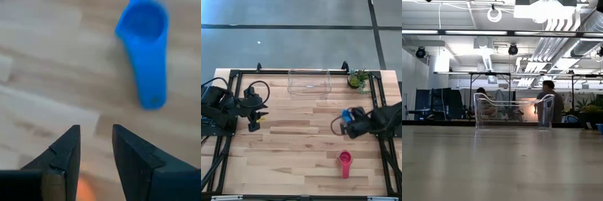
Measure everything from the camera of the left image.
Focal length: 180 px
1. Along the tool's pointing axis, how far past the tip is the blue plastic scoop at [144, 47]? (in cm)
12.6
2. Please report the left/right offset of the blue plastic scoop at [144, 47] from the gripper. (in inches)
right 2.5
